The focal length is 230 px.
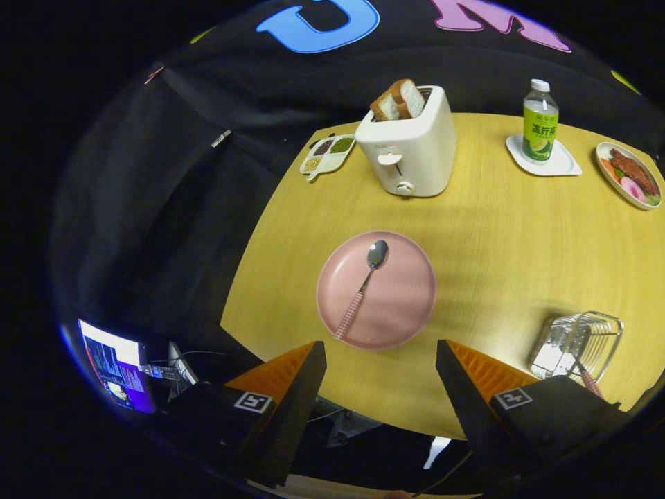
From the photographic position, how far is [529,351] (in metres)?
0.185

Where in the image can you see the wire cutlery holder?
(578, 343)

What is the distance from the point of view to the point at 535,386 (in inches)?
1.85

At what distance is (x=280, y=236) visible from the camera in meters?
0.564

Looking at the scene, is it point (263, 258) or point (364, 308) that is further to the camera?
point (263, 258)

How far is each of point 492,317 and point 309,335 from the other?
314mm

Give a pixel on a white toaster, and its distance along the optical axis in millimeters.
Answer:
(411,149), 274 millimeters

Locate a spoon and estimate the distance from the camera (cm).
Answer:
(363, 287), 36.4 cm

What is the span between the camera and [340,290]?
1.286 feet

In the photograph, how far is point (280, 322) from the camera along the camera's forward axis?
447mm

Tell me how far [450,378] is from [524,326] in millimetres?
221

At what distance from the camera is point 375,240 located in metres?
0.388

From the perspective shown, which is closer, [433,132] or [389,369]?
[433,132]

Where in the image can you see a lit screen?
(117, 364)

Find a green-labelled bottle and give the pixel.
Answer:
[539,125]

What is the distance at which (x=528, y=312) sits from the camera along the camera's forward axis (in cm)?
20.9

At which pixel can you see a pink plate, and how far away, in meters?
[404,305], 0.318 meters

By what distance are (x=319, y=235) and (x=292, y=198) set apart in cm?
20.3

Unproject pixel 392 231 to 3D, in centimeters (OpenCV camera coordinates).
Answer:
(9.7, -3.4, 36.2)

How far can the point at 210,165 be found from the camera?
84.4cm

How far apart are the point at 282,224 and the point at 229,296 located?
27.7 centimetres

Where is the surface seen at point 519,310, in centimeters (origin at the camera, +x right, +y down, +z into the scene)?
(24.7, 9.5, 22.0)

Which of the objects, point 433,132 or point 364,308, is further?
point 364,308
